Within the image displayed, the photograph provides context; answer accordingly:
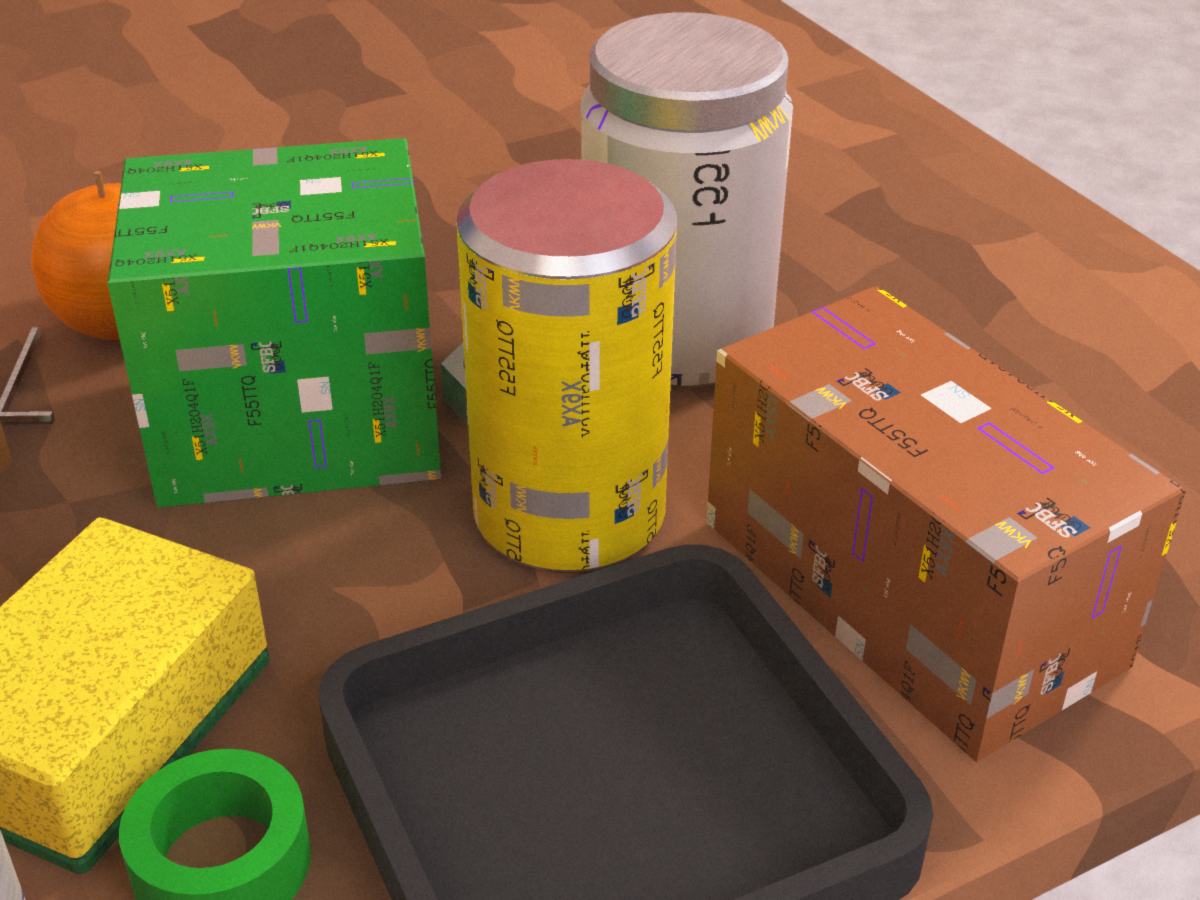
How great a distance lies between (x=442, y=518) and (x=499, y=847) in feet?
0.471

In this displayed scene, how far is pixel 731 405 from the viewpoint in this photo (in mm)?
507

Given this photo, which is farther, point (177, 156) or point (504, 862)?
point (177, 156)

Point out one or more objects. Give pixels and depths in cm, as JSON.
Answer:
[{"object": "can", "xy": [568, 360], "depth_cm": 46.9}, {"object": "jar", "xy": [708, 159], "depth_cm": 54.2}]

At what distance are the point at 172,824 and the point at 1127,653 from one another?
286mm

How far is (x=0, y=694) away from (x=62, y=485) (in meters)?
0.144

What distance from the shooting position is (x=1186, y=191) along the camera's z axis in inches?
98.24

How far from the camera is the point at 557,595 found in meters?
0.490

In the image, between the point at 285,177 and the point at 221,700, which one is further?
the point at 285,177

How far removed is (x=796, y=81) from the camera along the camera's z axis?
819 millimetres

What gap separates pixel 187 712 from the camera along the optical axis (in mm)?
457

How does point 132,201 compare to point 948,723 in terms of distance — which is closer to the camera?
point 948,723

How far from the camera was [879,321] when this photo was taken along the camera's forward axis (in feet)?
1.686

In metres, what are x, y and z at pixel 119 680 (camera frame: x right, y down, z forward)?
(-0.131, 0.063, 0.435)

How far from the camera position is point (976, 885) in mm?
438

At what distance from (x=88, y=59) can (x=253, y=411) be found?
0.389 meters

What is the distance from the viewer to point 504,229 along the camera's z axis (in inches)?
18.25

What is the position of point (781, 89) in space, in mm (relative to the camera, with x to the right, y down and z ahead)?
(63, -125, 550)
